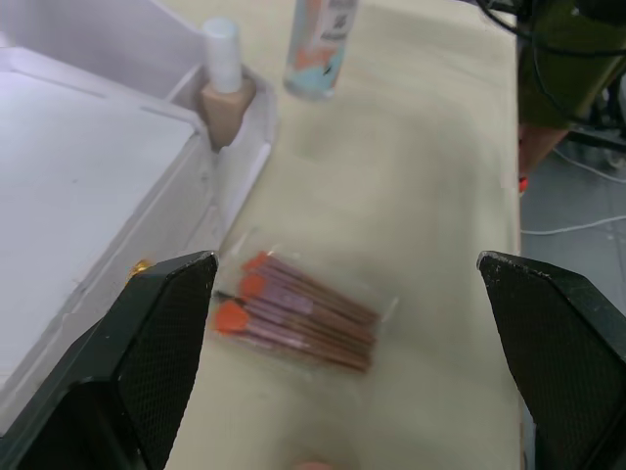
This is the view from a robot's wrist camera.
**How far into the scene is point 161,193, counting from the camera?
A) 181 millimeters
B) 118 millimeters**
A) 181 millimeters

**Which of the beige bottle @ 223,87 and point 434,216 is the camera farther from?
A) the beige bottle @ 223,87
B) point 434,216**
B) point 434,216

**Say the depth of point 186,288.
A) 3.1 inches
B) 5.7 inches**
A) 3.1 inches

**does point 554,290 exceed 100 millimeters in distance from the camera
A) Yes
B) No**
B) No

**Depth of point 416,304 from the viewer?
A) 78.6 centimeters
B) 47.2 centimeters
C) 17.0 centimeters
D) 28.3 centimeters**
D) 28.3 centimeters

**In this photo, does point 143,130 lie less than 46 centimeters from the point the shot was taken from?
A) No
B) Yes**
B) Yes

